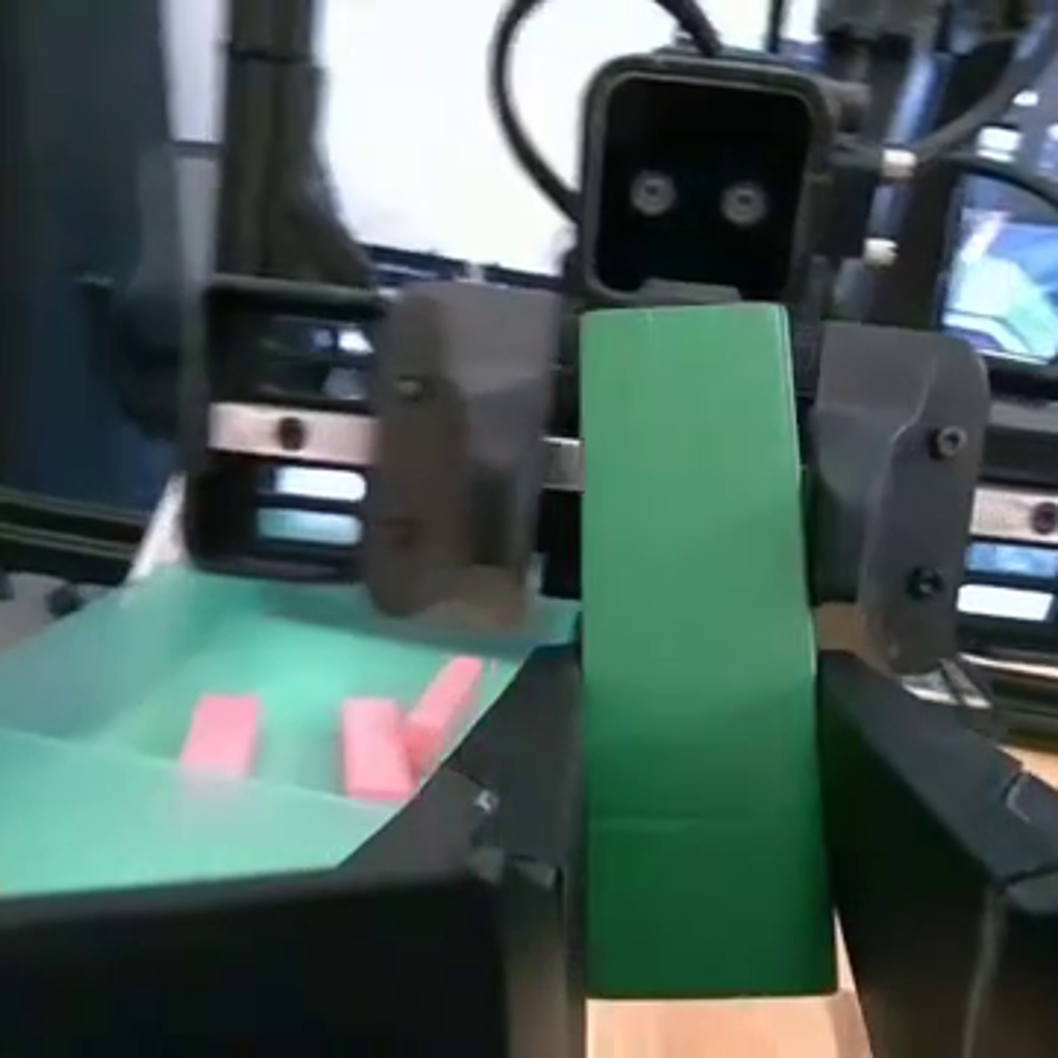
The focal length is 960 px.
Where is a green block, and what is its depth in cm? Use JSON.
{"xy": [706, 871], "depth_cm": 9.1}
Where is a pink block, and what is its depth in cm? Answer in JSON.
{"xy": [380, 780], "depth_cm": 38.7}
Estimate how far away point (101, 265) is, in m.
2.33
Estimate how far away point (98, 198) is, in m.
2.30
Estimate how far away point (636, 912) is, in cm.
9.0
